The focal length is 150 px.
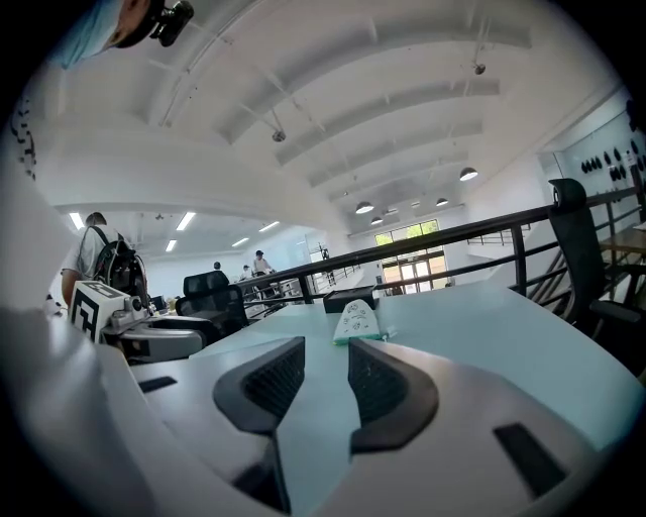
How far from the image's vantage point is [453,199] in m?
4.88

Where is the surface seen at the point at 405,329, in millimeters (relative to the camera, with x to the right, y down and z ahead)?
(249, 210, 421)

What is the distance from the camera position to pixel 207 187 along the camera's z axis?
197.6cm

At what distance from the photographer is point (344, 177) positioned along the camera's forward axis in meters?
4.66

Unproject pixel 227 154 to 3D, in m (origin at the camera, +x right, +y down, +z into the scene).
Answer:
(-1.920, -2.113, 2.342)

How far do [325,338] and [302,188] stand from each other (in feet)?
15.74

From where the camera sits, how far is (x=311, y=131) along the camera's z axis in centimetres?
286.7

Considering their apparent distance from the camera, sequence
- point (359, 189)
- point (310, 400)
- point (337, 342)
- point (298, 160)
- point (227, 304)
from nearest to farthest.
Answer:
point (310, 400), point (337, 342), point (227, 304), point (298, 160), point (359, 189)

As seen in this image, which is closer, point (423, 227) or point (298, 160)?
point (298, 160)

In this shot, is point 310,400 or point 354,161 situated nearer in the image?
point 310,400

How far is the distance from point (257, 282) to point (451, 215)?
24.657ft

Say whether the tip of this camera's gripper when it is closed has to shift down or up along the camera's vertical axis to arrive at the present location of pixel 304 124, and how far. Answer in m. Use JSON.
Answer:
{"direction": "up", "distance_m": 3.004}

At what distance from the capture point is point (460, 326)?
1.069 feet

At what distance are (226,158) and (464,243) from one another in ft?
26.26

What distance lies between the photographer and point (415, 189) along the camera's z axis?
16.772ft

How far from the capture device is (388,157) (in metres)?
3.85

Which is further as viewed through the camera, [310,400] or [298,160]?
[298,160]

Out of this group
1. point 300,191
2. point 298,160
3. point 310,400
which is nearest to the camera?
point 310,400

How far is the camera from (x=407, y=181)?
16.279 ft

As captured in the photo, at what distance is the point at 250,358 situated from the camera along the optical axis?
0.200 feet

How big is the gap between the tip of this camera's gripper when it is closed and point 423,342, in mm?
380

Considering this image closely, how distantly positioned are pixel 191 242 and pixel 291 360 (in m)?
5.74

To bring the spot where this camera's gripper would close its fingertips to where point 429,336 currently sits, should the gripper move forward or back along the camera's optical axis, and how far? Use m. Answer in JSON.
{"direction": "forward", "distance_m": 0.239}

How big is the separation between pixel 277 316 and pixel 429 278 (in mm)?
947

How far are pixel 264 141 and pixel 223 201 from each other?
1741 millimetres

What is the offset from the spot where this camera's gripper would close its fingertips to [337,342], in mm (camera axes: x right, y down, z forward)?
(46, 200, 339)

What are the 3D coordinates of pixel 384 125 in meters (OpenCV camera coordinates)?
(1.438, -3.332, 2.853)
